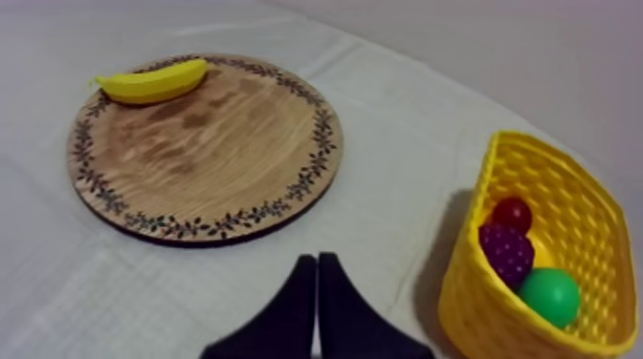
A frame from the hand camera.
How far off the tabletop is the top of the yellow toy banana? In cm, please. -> Its top is 3.5cm up.
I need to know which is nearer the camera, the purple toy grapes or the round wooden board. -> It's the purple toy grapes.
